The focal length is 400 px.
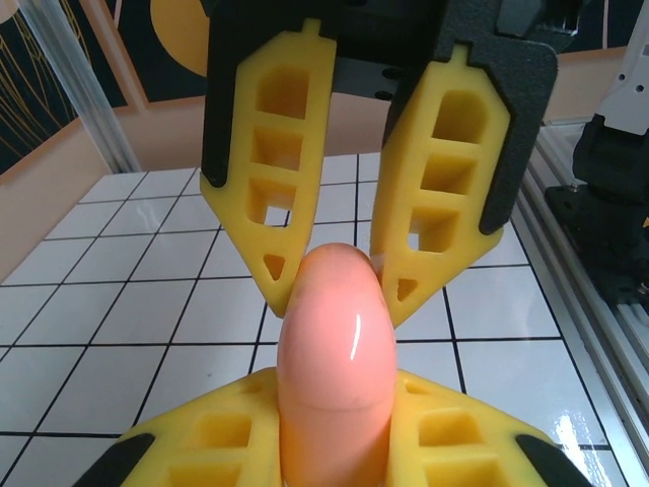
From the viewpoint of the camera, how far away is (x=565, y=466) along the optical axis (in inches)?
2.14

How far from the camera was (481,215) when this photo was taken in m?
0.09

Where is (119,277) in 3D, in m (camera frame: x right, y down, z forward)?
(-0.273, 0.043, 0.535)

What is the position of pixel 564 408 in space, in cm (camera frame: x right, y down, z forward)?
(19.9, 13.4, 32.7)

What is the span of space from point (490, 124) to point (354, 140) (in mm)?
684

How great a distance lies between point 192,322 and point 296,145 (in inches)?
16.03

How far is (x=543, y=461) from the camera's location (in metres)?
0.06

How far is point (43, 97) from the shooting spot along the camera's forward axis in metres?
0.65

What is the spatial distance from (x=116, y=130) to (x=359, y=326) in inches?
33.29

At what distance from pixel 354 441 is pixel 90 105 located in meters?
0.84

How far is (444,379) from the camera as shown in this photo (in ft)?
1.18

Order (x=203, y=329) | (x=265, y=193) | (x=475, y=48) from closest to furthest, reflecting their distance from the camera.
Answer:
(x=475, y=48) → (x=265, y=193) → (x=203, y=329)

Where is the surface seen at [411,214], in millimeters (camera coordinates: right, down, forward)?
(20, -7, 89)

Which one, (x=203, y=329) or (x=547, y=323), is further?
(x=203, y=329)

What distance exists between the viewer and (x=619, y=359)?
35.4cm

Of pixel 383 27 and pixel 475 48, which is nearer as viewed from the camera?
pixel 475 48

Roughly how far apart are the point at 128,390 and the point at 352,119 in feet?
1.81

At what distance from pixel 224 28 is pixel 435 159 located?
2.02 inches

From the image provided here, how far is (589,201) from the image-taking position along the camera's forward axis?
17.20 inches

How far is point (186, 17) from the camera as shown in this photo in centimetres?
64.5

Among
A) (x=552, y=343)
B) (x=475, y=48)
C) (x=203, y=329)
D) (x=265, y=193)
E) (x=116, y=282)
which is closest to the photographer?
(x=475, y=48)

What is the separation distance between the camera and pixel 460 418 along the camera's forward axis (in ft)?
0.23

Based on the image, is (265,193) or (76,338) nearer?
(265,193)
